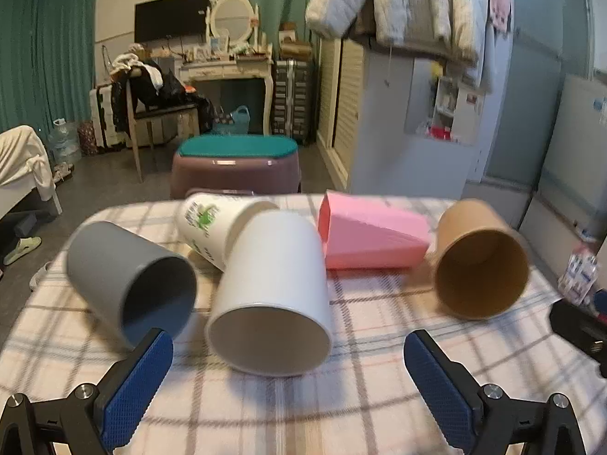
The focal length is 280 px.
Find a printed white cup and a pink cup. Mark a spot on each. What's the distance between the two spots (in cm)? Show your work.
Printed white cup: pixel (206, 223), depth ~ 21.5 cm
Pink cup: pixel (368, 235), depth ~ 22.1 cm
Difference in the image plane ~ 12.8 cm
Depth difference = 22.1 - 21.5 = 0.6 cm
Total distance = sqrt(difference in the image plane**2 + depth difference**2) = sqrt(12.8**2 + 0.6**2) = 12.8 cm
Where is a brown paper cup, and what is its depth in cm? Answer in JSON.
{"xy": [478, 260], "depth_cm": 24.8}
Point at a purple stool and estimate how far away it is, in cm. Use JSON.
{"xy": [236, 168], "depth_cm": 61.5}
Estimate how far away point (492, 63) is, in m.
0.75
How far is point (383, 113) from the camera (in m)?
1.00
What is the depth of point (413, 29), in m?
0.66
